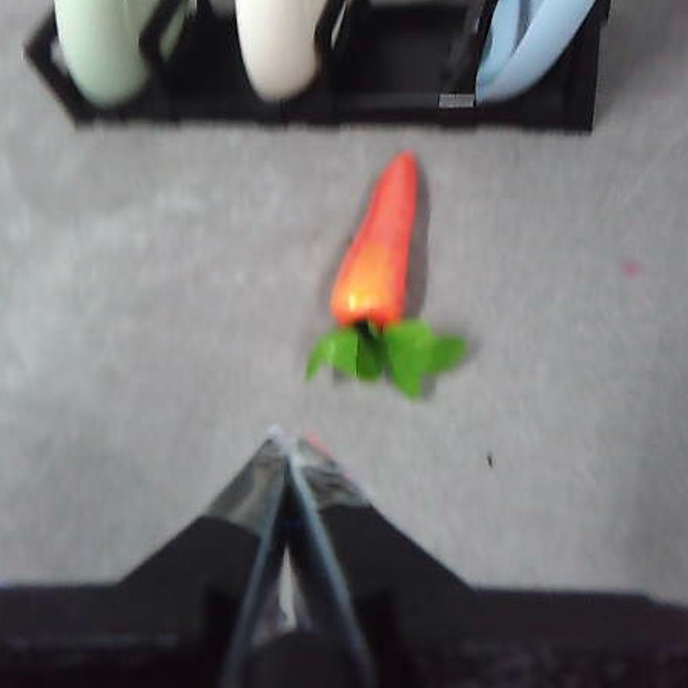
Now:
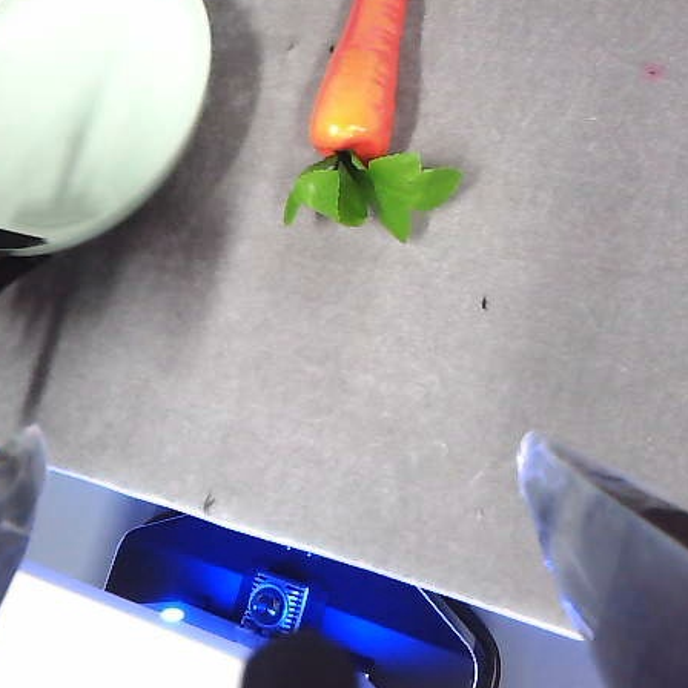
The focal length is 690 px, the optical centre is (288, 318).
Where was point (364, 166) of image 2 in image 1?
[379, 334]
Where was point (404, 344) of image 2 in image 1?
[415, 498]
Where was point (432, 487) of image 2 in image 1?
hidden
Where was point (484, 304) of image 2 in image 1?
[489, 461]
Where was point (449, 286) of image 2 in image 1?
[456, 444]
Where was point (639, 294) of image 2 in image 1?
[633, 456]
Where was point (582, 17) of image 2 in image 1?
[565, 224]
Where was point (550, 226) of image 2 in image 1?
[547, 393]
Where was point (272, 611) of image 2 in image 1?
out of view
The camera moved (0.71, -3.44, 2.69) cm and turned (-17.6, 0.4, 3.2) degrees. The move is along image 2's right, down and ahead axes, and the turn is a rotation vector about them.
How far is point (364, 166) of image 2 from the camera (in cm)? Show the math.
In image 1: (379, 334)
Lens distortion: small
Corrected for the turn = (379, 334) rotated by (17.6, -0.4, -3.2) degrees = (372, 111)
Disparity in y = 111 - 166 = -55 px
Pixels from centre = 111 - 318 = -207 px
Depth = (focal length · move down - pixels from centre · move ahead) / disparity = (690 · (-3.44) - (-207) · 2.69) / (-55) = (-2373.6 - (-556.83)) / (-55) = -1816.77 / (-55) = 33.0 cm
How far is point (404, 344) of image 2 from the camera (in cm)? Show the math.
In image 1: (415, 498)
Lens distortion: small
Corrected for the turn = (415, 498) rotated by (17.6, -0.4, -3.2) degrees = (410, 275)
Disparity in y = 275 - 344 = -69 px
Pixels from centre = 275 - 318 = -43 px
Depth = (focal length · move down - pixels from centre · move ahead) / disparity = (690 · (-3.44) - (-43) · 2.69) / (-69) = (-2373.6 - (-115.67)) / (-69) = -2257.93 / (-69) = 32.7 cm
